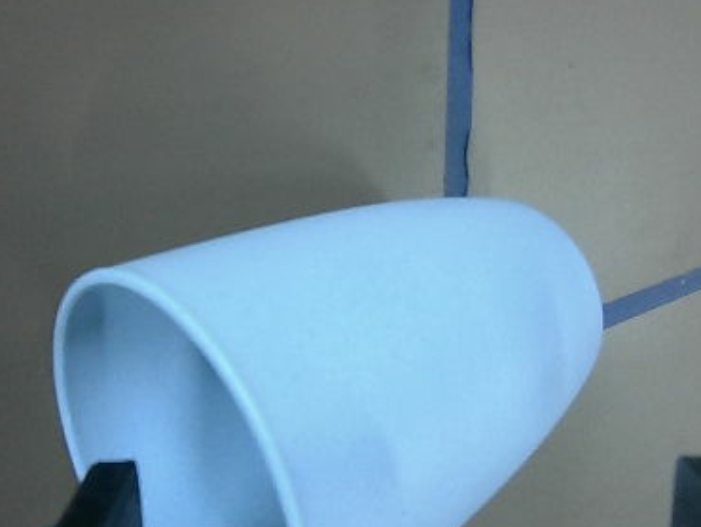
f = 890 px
Which direction, up or down in its own view, must the hand go to point right at the cup?

up

